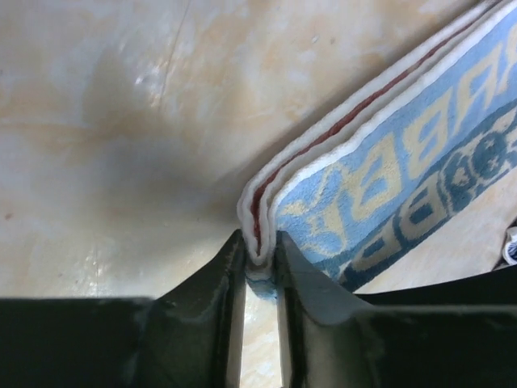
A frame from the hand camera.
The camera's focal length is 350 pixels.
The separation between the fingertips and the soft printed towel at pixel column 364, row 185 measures 2.3 inches.
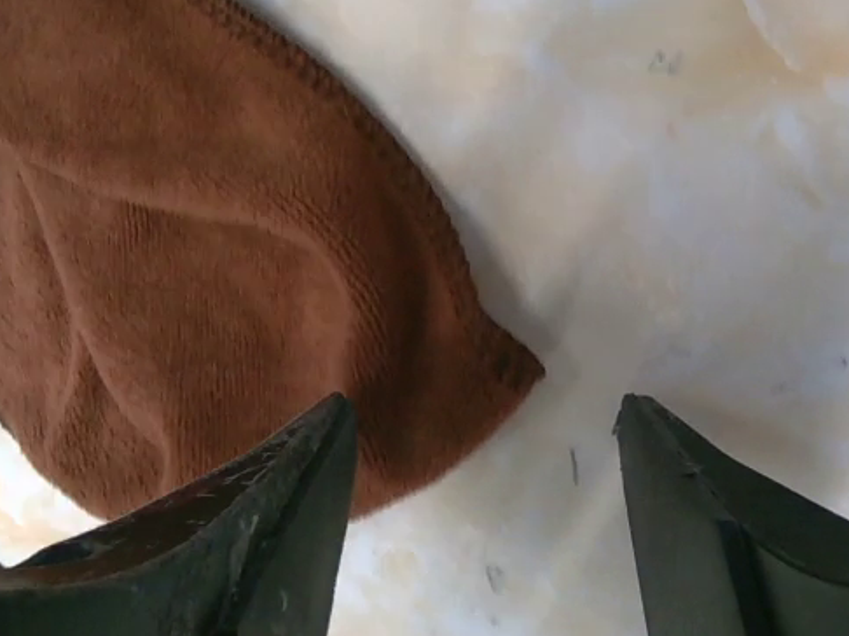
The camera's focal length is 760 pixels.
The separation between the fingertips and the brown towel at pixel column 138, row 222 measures 3.9 inches.
